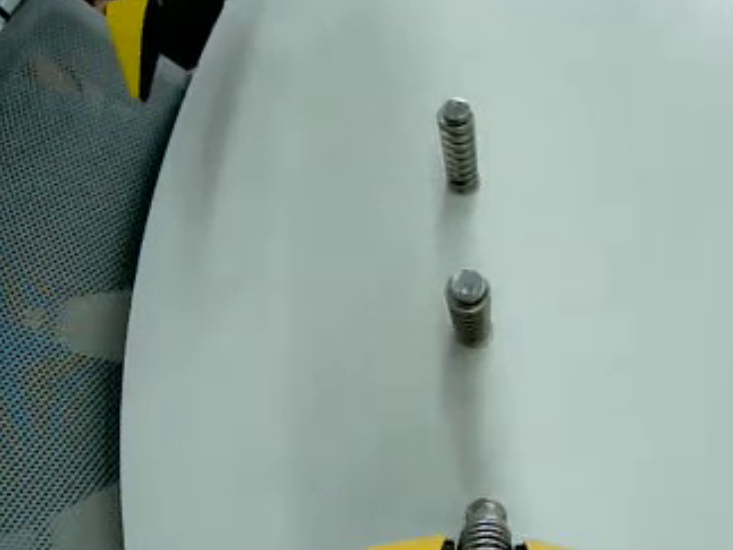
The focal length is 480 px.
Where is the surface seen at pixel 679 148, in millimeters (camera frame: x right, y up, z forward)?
(170, 76, 221)

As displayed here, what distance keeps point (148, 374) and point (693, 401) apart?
0.279m

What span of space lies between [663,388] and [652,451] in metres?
0.030

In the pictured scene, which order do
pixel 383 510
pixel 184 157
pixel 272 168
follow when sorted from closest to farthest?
pixel 383 510
pixel 272 168
pixel 184 157

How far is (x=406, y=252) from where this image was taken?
23.4 centimetres

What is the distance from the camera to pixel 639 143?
0.745ft

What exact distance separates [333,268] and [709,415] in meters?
0.194

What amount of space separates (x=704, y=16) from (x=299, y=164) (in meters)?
0.311

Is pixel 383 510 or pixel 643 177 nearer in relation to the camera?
pixel 383 510

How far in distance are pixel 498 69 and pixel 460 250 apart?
126 mm

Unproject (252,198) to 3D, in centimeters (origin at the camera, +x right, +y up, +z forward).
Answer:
(-6.7, 4.4, 27.0)

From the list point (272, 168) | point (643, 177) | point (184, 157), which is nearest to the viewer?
point (643, 177)

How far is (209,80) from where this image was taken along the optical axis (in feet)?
1.068

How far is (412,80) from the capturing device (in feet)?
0.910

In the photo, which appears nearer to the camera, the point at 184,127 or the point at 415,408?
the point at 415,408

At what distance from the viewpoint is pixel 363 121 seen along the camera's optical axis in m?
0.272

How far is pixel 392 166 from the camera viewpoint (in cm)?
25.5

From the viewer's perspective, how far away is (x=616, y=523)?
6.45 inches

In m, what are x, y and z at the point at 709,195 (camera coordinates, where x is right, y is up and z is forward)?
(0.179, 0.047, 0.206)

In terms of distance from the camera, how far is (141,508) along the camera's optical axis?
21.9 cm

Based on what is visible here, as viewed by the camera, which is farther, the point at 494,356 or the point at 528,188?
the point at 528,188

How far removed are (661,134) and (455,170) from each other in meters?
0.124

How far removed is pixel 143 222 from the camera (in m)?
0.314
